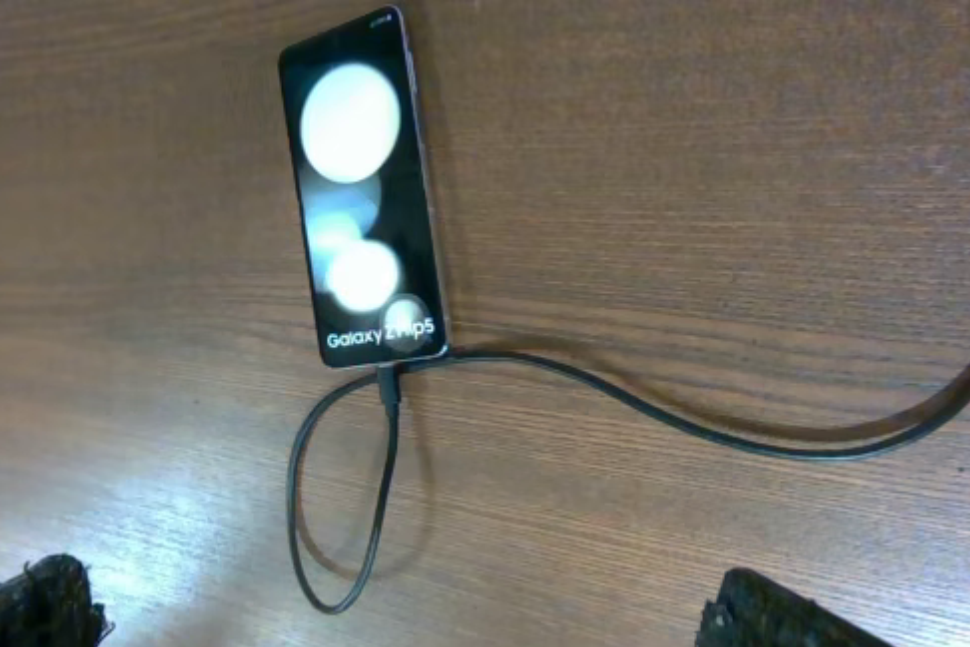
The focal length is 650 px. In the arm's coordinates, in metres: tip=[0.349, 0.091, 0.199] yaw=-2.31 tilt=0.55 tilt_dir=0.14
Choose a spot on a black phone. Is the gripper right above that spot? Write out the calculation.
Black phone: pixel (348, 82)
Spot straight below the gripper: (613, 399)
Error right in the picture ≈ -0.126 m
Error up in the picture ≈ 0.147 m
Picture right, in the arm's axes = (cos(yaw), sin(yaw)) = (cos(-2.31), sin(-2.31)) = (-0.674, -0.739)
Picture up, in the arm's axes = (-sin(yaw), cos(yaw)) = (0.739, -0.674)
Move = error right × picture right + error up × picture up = -0.126 × (-0.674, -0.739) + 0.147 × (0.739, -0.674) = (0.194, -0.006) m
Goal = tip + move = (0.349, 0.091) + (0.194, -0.006) = (0.543, 0.085) m
Distance to move = √(0.194² + (-0.006)²) = 0.194 m
Lined up (within 0.02 m)? 0.194 ≥ 0.02, so no
